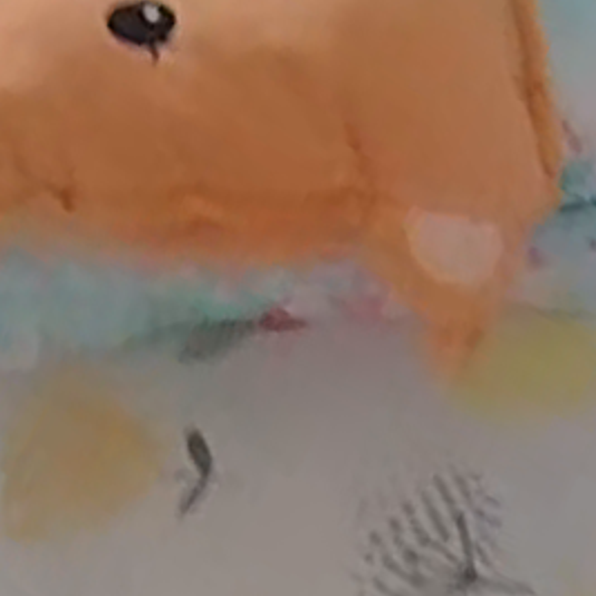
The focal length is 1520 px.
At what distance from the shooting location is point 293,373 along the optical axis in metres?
0.868

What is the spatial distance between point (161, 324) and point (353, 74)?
0.179m

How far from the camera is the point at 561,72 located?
2.666 ft

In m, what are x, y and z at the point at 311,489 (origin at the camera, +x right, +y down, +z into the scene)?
(0.007, 0.104, 0.842)

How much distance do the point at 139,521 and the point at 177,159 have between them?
8.59 inches

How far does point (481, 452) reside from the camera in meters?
0.850

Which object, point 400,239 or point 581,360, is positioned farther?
point 581,360

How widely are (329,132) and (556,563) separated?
0.275m

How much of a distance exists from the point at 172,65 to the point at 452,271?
167mm

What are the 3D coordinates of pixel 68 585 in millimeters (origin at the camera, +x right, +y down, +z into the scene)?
(-119, 147, 796)

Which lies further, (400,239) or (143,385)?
(143,385)

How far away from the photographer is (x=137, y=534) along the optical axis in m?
0.817

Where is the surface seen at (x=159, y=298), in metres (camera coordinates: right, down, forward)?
(-0.072, 0.000, 0.790)

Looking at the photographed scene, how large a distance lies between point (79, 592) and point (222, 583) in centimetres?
7.4

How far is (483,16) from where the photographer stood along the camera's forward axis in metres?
0.777

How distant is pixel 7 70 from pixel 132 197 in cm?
8.3

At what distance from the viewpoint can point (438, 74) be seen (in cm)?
74.4

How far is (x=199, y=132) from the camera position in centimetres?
70.3

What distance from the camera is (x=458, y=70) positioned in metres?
0.751

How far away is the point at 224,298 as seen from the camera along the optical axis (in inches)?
31.43
